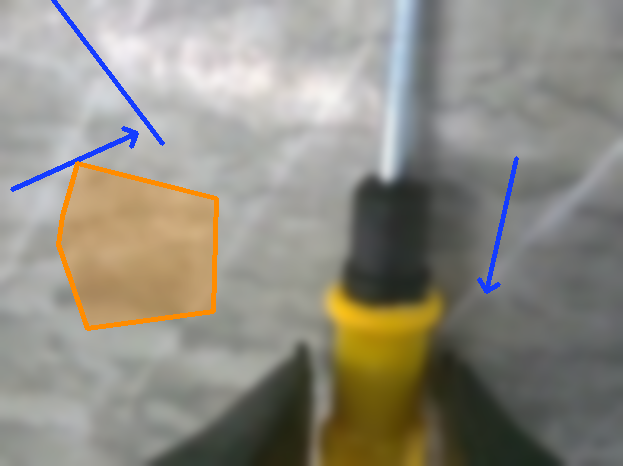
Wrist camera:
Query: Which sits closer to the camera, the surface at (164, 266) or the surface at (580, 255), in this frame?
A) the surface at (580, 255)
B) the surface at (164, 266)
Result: A)
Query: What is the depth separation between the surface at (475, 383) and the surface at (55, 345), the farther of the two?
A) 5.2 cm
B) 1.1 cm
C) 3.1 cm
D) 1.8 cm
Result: A)
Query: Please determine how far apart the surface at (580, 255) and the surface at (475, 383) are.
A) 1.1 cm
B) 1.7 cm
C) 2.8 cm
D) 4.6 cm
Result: C)
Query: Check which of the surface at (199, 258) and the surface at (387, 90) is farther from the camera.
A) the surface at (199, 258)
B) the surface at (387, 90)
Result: A)
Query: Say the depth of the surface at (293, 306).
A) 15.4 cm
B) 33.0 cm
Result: A)
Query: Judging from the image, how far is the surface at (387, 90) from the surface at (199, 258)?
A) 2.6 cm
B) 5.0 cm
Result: B)
